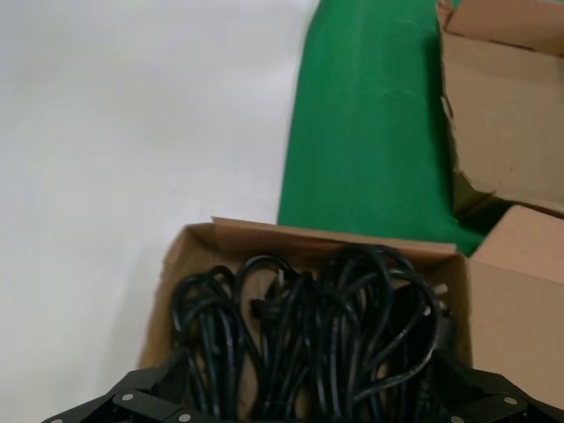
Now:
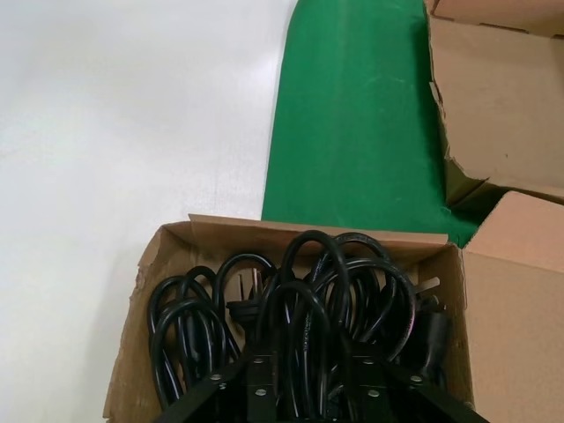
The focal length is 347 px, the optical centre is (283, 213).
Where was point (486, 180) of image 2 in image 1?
[493, 193]
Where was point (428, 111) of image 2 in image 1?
[438, 123]
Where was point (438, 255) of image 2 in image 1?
[445, 263]
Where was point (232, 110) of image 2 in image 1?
[250, 116]
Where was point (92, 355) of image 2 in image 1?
[113, 347]
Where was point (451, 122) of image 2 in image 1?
[459, 136]
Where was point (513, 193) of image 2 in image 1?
[518, 207]
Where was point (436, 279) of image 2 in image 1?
[444, 286]
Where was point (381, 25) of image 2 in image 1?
[394, 39]
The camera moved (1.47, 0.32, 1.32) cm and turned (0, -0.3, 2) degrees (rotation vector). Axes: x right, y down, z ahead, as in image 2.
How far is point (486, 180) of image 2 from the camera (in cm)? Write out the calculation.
Match in image 1: (493, 193)
Lens distortion: small
Without the rotation = (493, 193) rotated by (0, 0.3, -2) degrees = (495, 186)
Disparity in x = 495 - 486 = 9 px, too small to triangulate
Estimated depth: about 25.7 cm
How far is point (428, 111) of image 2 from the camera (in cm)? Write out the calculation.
Match in image 1: (438, 123)
Lens distortion: small
Without the rotation = (438, 123) rotated by (0, 0.3, -2) degrees = (437, 117)
Disparity in x = 437 - 428 = 9 px, too small to triangulate
Estimated depth: about 34.2 cm
